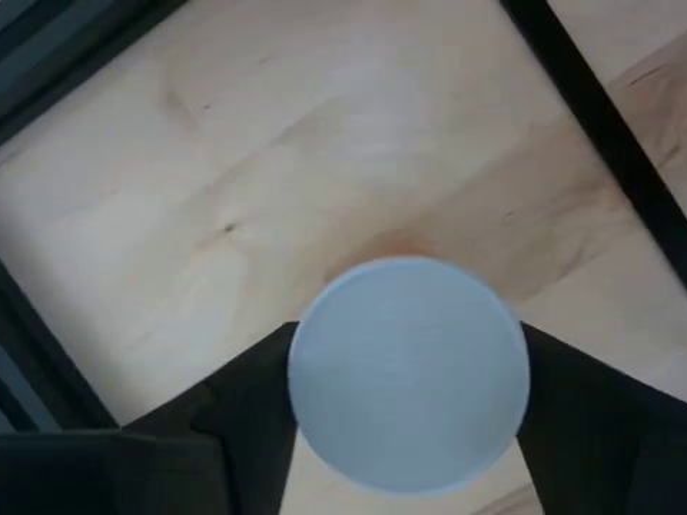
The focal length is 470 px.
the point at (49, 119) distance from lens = 15.1 centimetres
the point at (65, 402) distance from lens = 14.8 centimetres
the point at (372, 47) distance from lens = 14.1 centimetres
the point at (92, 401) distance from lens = 15.6 centimetres
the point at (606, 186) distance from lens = 13.8 centimetres
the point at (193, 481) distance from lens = 5.2 centimetres
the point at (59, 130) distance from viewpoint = 15.1 centimetres
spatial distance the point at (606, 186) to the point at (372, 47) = 8.3 centimetres
